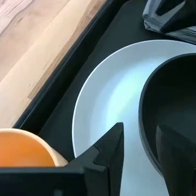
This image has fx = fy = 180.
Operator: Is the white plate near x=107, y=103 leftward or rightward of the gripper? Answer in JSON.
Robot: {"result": "left"}
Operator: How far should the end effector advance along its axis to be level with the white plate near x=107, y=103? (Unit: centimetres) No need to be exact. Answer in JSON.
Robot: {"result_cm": 12}
